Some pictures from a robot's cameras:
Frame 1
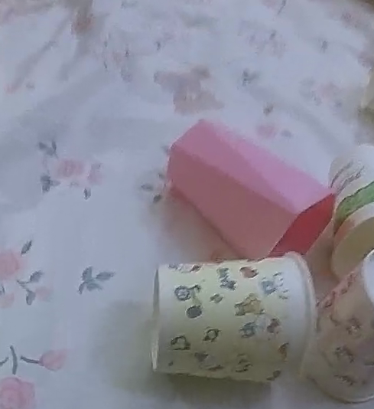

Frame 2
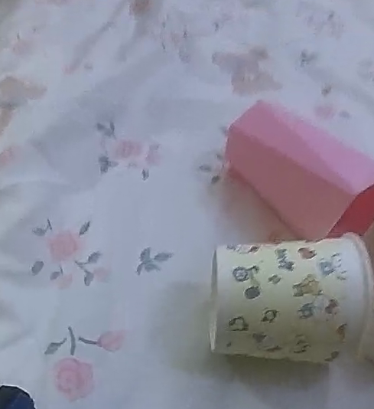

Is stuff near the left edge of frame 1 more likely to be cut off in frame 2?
no
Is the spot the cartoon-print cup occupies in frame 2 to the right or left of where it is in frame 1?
right
